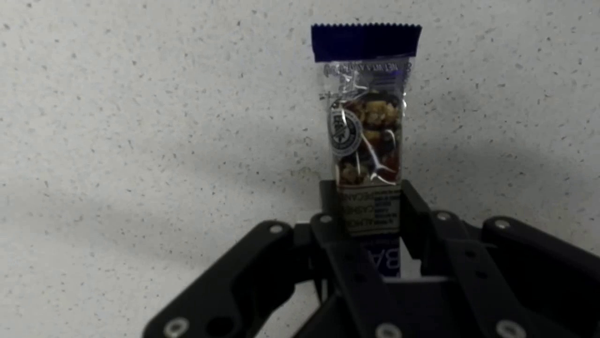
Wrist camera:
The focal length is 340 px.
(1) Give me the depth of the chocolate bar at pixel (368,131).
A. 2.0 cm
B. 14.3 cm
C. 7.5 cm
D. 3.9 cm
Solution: B
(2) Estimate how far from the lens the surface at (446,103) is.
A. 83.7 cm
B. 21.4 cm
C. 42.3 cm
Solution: B
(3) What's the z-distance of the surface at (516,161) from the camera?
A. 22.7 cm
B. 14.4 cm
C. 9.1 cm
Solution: A
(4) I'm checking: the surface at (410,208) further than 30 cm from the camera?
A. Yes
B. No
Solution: B
